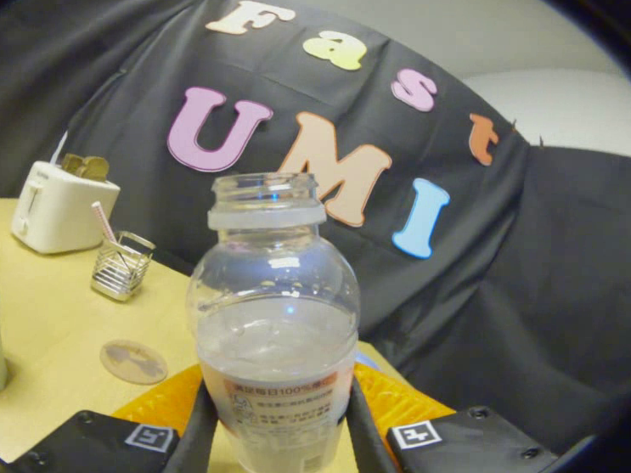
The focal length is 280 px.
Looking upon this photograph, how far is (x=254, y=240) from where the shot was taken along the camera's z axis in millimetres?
91

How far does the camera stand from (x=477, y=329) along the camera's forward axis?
2.767 feet

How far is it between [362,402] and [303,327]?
51 millimetres

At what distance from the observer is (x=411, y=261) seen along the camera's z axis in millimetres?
902

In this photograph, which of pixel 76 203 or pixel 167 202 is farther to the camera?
pixel 167 202

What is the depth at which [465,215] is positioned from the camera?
3.084ft

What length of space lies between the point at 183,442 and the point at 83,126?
115.3cm

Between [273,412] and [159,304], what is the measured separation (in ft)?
1.373

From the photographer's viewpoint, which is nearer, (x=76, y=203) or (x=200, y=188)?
(x=76, y=203)

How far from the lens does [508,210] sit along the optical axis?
0.967 meters

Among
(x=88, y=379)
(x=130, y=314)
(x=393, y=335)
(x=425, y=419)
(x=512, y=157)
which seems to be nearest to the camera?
(x=425, y=419)

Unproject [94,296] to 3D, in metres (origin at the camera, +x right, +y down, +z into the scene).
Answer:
(-0.337, 0.102, 0.319)

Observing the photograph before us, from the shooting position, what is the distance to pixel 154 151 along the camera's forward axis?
2.488ft

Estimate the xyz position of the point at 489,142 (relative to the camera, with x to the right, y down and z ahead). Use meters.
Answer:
(0.800, -0.498, 1.015)

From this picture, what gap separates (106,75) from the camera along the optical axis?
638 millimetres

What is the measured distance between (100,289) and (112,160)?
25.72 inches

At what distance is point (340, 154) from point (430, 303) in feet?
2.155

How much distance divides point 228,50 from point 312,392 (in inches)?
46.52

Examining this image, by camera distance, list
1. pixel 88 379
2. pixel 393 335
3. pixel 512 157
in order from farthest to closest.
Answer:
pixel 512 157, pixel 393 335, pixel 88 379

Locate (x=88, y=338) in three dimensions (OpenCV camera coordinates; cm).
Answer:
(-26.5, 13.6, 22.6)

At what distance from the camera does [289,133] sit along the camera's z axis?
2.745ft

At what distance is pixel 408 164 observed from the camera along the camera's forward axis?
92.4 centimetres

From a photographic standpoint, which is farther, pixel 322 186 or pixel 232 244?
pixel 322 186
